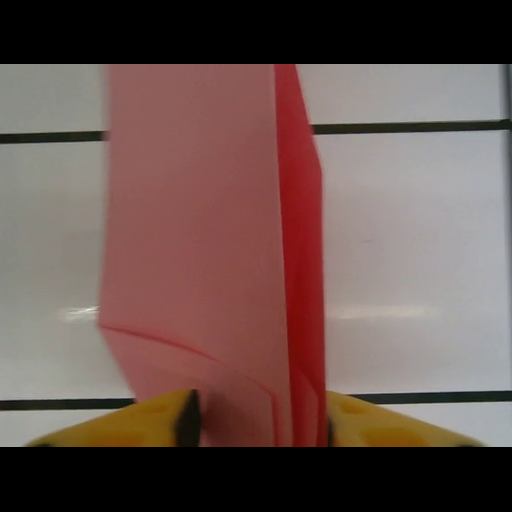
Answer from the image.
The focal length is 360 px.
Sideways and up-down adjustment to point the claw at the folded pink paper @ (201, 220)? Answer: left by 0.019 m, up by 0.033 m
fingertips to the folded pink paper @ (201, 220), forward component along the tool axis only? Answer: 0.054 m
